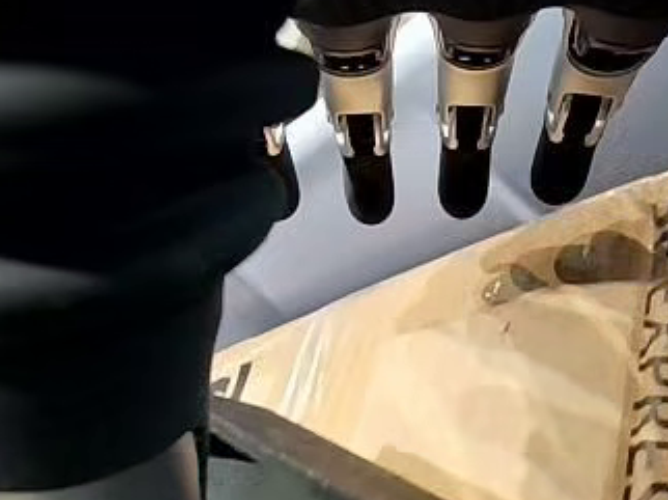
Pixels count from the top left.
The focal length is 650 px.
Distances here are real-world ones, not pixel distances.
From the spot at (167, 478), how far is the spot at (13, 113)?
3.9 centimetres
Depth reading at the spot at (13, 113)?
5.0 centimetres
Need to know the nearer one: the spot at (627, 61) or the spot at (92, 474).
the spot at (92, 474)
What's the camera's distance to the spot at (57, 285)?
5.6 centimetres
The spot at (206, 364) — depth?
7.0 centimetres
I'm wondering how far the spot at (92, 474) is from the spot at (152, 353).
1.4 centimetres
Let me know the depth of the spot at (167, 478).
7.1 centimetres
